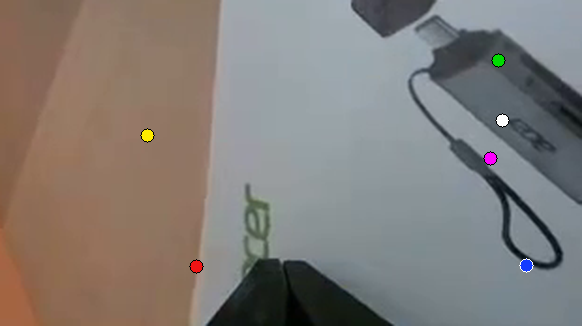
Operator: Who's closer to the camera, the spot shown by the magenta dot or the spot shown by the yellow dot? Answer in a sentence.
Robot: The spot shown by the magenta dot is closer.
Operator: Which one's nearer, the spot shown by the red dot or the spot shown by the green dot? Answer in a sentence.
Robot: The spot shown by the green dot sits closer.
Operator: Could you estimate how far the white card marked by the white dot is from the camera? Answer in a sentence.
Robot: That's 101 millimeters.
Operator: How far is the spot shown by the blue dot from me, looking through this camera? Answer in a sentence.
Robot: It's about 97 millimeters away.
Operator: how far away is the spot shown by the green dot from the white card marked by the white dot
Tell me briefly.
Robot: Roughly 10 millimeters.
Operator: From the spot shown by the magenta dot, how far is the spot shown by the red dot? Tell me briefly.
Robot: Estimated: 62 millimeters.
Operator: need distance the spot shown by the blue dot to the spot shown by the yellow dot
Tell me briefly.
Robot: ~81 millimeters
